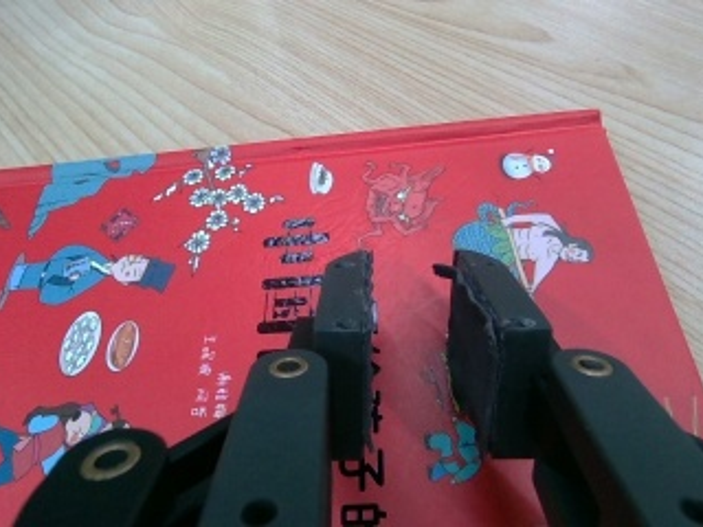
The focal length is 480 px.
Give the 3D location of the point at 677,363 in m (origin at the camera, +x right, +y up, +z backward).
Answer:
(0.071, -0.022, -0.101)

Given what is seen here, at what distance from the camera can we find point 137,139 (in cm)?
18.2

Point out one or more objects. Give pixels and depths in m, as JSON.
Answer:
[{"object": "red cover", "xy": [128, 240], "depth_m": 0.141}]

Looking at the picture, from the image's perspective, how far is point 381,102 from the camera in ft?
0.566

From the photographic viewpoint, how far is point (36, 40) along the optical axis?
0.752 ft

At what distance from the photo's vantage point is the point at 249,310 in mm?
123

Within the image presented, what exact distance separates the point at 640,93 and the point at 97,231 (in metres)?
0.180

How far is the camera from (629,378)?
0.206 ft

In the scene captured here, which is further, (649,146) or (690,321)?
(649,146)

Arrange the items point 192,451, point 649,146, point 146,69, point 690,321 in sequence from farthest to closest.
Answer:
point 146,69 > point 649,146 > point 690,321 > point 192,451

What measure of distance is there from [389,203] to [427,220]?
1.2 cm

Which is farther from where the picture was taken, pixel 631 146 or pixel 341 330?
pixel 631 146

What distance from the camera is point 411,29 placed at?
19.2 centimetres

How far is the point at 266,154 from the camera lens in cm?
15.2

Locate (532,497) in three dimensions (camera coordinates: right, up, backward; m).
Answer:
(0.036, -0.046, -0.092)

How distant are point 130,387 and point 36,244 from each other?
0.061 m

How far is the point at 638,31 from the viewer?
0.566 feet
